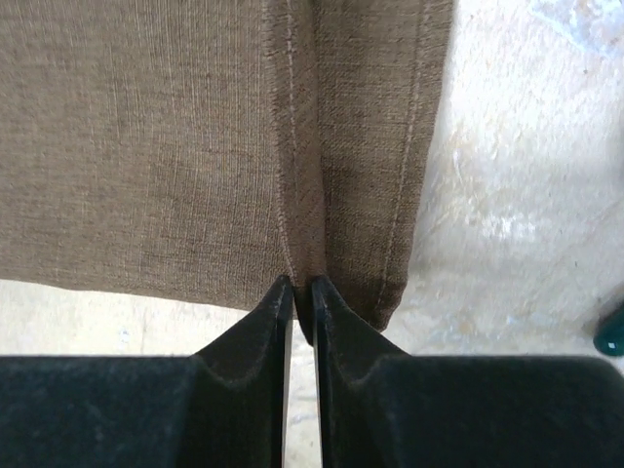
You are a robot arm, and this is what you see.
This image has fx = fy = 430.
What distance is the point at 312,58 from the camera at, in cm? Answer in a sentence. Relative to the camera, the point at 312,58 sits at a depth of 13.8 cm.
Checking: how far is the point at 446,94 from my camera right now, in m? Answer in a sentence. The estimated depth of the point at 446,94 from the camera is 0.142 m.
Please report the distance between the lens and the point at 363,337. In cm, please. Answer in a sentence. The point at 363,337 has a depth from the camera of 8.9 cm.
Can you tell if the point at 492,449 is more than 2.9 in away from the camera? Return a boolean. false
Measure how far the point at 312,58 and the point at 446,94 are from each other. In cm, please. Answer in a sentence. The point at 446,94 lies at a distance from the point at 312,58 of about 4.6 cm.
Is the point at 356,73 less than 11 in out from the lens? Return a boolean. true
